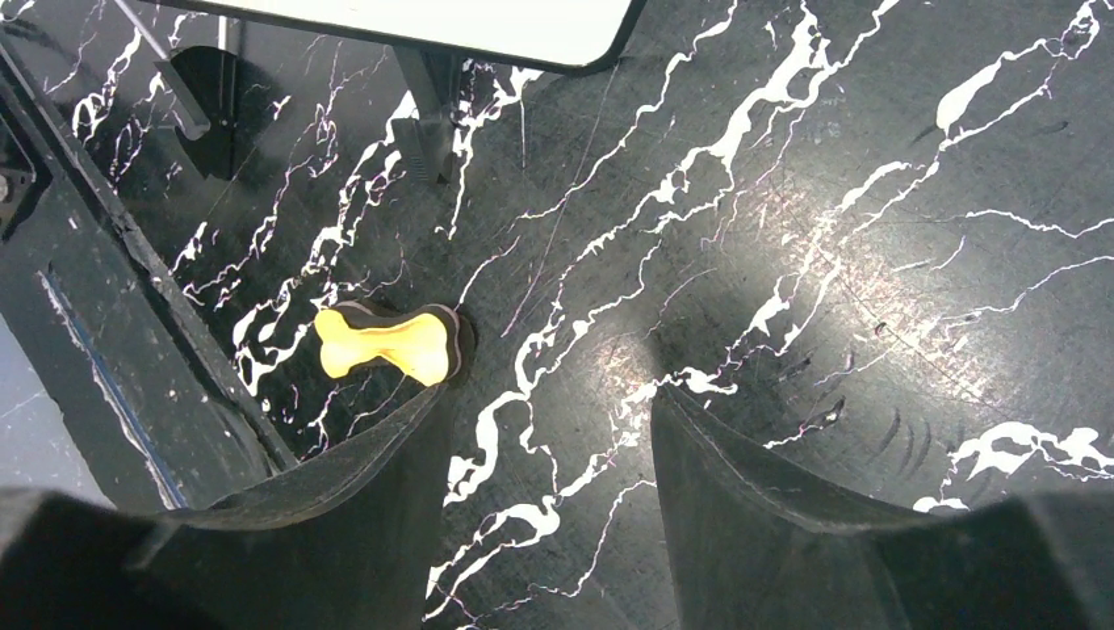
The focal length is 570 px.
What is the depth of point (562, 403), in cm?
26.0
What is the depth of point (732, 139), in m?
0.230
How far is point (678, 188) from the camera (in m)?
0.238
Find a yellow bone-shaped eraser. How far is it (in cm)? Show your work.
Position in the image: (384, 345)
Opposite edges: (321, 341), (474, 346)
Apparent size = √((474 - 321)² + (346 - 341)²) = 153 px
Physical size ≈ 7.5 cm
Depth = focal length × physical size / apparent size = 570 × 7.5 / 153 = 27.9 cm
